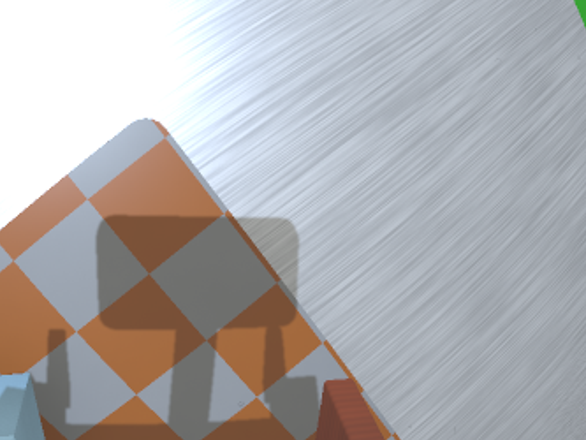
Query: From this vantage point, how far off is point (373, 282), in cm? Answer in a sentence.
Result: Point (373, 282) sits about 25.1 cm away.
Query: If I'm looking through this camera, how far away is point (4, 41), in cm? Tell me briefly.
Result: Roughly 17.2 cm.
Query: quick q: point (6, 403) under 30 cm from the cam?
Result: yes
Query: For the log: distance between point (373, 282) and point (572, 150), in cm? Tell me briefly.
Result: 16.6 cm
